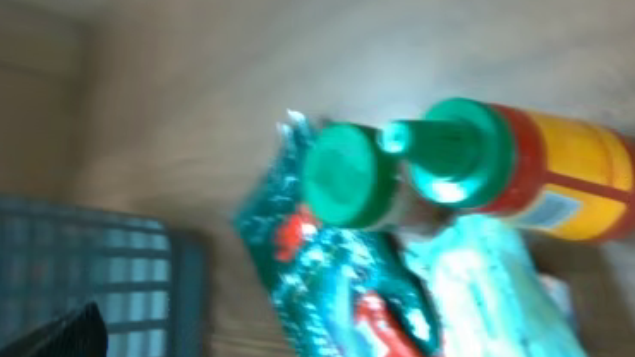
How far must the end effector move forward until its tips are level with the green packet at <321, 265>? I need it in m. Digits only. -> 0.284
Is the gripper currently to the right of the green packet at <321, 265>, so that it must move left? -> Yes.
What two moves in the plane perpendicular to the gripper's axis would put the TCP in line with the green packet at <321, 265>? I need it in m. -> left by 0.042 and down by 0.205
